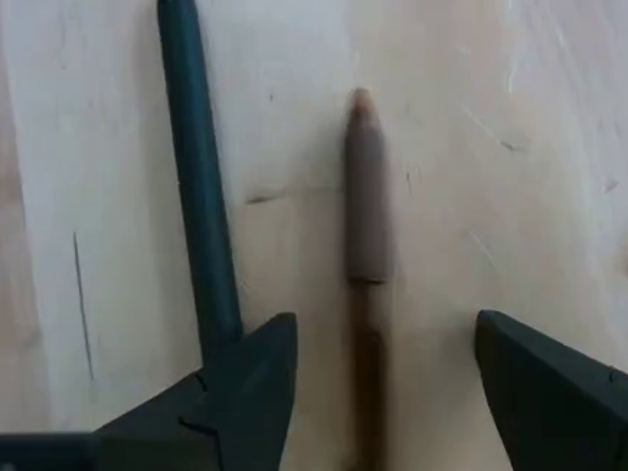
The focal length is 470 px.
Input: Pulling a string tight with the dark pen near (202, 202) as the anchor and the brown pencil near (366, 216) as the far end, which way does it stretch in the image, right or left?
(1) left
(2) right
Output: (2)
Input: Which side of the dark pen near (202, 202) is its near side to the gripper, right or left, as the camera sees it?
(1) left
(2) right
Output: (2)
